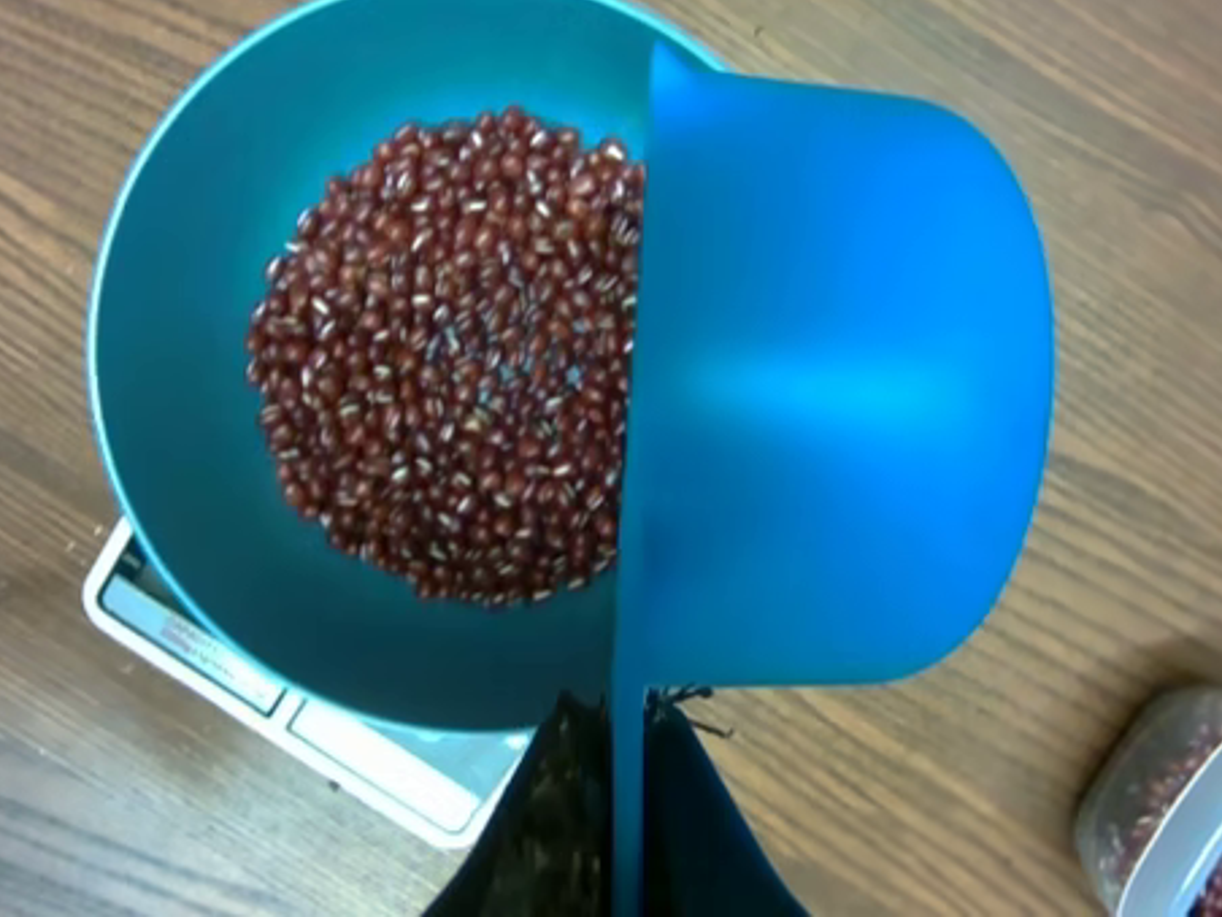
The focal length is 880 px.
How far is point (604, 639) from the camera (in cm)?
22.7
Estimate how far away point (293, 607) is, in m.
0.214
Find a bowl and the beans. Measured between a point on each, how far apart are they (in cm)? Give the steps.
Bowl: at (171, 242), depth ~ 20.2 cm
Beans: at (442, 350), depth ~ 23.9 cm
Gap across the image ~ 5.9 cm
Depth gap = 23.9 - 20.2 = 3.7 cm
Distance = sqrt(gap across the image**2 + depth gap**2) = sqrt(5.9**2 + 3.7**2) = 7.0 cm
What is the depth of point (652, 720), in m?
0.085
